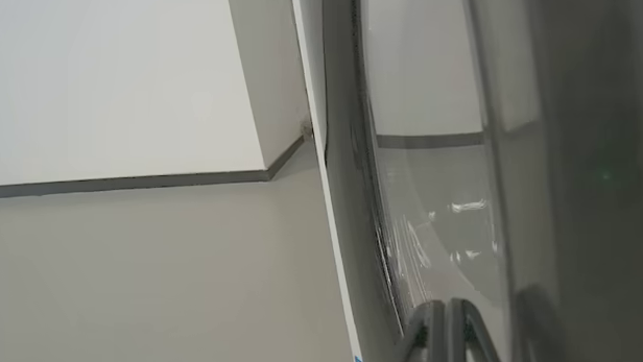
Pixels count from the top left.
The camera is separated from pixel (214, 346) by 88.2 cm.
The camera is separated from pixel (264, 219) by 138.3 cm.
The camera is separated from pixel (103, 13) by 153.5 cm.
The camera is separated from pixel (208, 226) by 138.2 cm.
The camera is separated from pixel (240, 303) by 100.6 cm.
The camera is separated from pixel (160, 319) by 98.8 cm.
